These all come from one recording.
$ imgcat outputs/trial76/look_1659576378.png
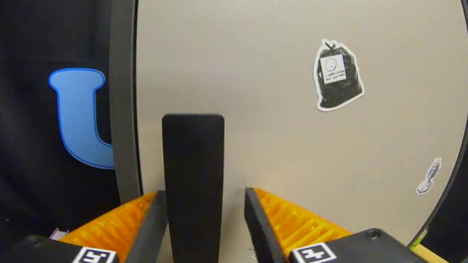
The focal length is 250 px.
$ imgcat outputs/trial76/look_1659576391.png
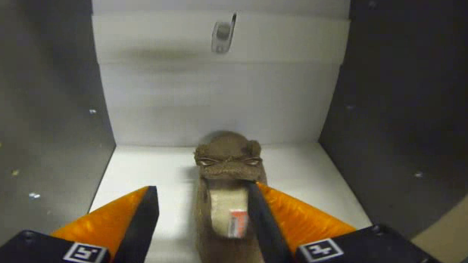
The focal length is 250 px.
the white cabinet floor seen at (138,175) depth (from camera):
30.4 cm
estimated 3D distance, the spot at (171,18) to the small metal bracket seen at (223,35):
6.7 cm
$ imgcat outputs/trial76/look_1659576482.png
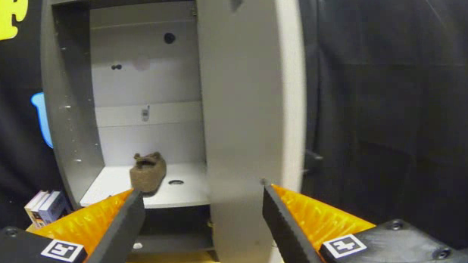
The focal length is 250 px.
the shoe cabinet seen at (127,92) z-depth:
70.1 cm
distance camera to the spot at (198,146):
80.8 cm
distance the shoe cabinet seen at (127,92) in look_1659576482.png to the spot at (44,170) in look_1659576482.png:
54.6 cm
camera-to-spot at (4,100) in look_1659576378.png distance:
44.4 cm
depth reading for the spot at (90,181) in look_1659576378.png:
56.9 cm
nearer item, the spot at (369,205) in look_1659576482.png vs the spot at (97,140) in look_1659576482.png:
the spot at (97,140) in look_1659576482.png
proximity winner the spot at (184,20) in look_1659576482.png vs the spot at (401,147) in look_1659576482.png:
the spot at (184,20) in look_1659576482.png
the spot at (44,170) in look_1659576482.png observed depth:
77.3 cm
